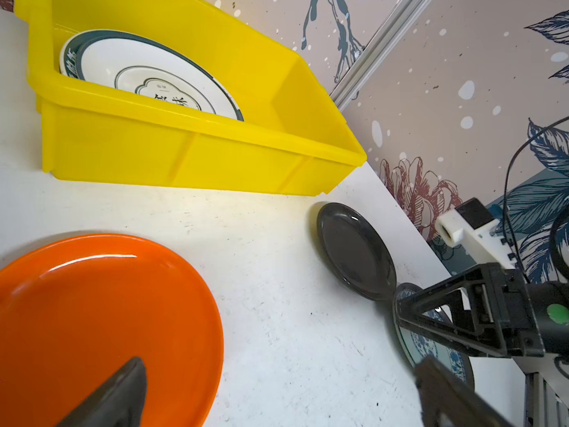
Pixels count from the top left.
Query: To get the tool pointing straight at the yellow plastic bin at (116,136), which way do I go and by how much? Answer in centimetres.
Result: Left by 12.4 centimeters, up by 4.1 centimeters.
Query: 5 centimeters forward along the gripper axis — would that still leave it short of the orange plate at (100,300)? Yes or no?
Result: Yes.
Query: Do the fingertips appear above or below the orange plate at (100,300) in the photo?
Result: Below.
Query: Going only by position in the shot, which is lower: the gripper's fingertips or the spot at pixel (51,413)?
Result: The spot at pixel (51,413).
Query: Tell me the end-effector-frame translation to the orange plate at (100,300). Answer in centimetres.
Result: Left by 12.6 centimeters, down by 5.1 centimeters, forward by 8.4 centimeters.
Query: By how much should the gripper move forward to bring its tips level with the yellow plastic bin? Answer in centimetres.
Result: 15.0 centimeters.
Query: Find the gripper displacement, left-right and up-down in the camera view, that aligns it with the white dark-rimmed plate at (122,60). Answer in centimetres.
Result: Left by 18.2 centimeters, up by 9.0 centimeters.
